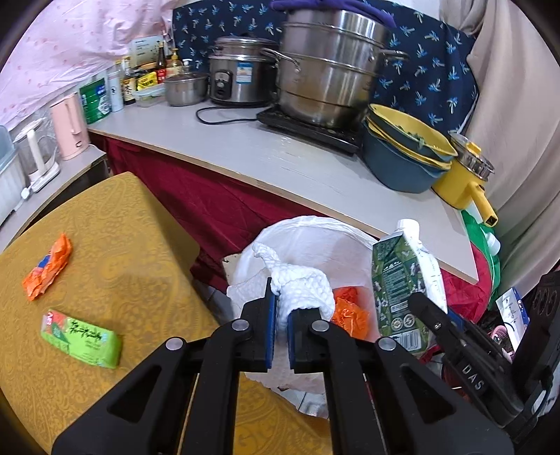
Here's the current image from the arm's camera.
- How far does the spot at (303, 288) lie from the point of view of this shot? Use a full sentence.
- The estimated depth of the spot at (303, 288) from the camera is 0.109 m.
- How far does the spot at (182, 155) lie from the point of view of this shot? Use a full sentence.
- The estimated depth of the spot at (182, 155) from the camera is 0.416 m.
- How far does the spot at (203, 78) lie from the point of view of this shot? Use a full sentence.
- The estimated depth of the spot at (203, 78) from the camera is 0.607 m.
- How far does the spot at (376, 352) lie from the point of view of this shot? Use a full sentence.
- The estimated depth of the spot at (376, 352) from the camera is 0.060 m.
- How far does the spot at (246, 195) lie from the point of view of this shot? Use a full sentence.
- The estimated depth of the spot at (246, 195) from the camera is 0.551 m.
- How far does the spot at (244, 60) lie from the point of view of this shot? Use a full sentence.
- The estimated depth of the spot at (244, 60) from the camera is 0.518 m.
